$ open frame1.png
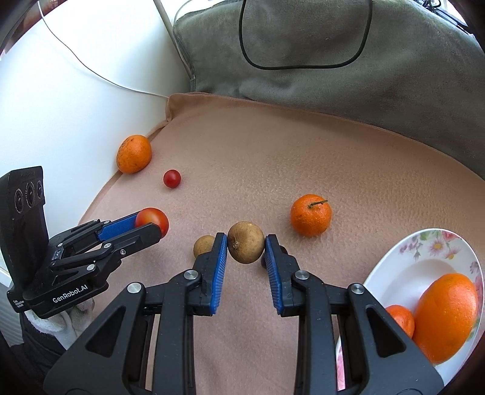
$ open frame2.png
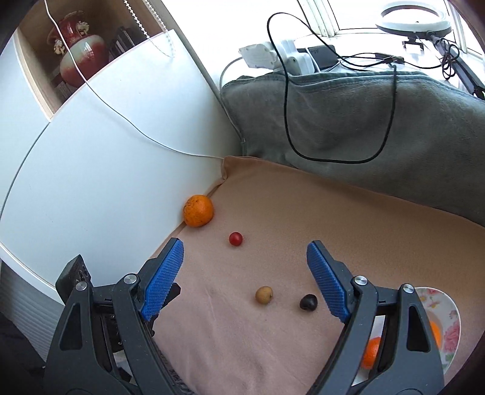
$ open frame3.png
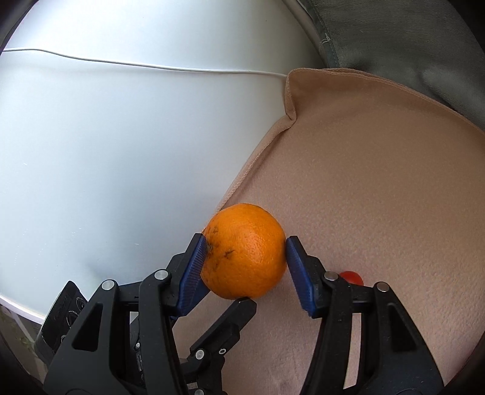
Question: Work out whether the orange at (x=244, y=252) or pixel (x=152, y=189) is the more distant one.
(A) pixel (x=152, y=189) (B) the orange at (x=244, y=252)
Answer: (A)

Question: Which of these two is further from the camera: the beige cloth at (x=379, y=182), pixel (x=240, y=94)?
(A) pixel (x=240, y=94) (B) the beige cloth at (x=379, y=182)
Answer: (A)

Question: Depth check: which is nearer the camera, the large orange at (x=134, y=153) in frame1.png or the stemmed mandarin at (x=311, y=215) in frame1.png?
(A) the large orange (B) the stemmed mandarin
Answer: (B)

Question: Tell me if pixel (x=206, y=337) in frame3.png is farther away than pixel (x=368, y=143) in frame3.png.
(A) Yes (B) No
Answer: (B)

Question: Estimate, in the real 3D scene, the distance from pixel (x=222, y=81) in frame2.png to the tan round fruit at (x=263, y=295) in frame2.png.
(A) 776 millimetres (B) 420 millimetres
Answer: (B)

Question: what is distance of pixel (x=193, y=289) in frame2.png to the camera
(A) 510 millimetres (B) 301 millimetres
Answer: (B)

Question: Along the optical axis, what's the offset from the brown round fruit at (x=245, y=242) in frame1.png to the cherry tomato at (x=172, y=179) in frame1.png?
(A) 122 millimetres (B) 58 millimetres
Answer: (A)

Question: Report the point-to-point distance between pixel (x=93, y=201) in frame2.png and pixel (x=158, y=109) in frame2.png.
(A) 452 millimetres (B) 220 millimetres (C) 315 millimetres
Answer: (B)

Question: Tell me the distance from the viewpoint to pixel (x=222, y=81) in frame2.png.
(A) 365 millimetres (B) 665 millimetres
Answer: (A)

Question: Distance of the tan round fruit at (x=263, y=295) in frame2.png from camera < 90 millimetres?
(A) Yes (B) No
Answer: (B)

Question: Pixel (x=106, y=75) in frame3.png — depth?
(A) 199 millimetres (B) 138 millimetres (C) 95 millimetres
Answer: (C)

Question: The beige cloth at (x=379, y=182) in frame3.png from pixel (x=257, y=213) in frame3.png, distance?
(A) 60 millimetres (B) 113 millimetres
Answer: (B)

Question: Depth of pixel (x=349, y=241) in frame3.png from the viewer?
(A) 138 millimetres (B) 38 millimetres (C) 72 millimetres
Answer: (A)

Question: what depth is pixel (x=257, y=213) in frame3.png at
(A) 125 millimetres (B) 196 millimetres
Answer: (A)

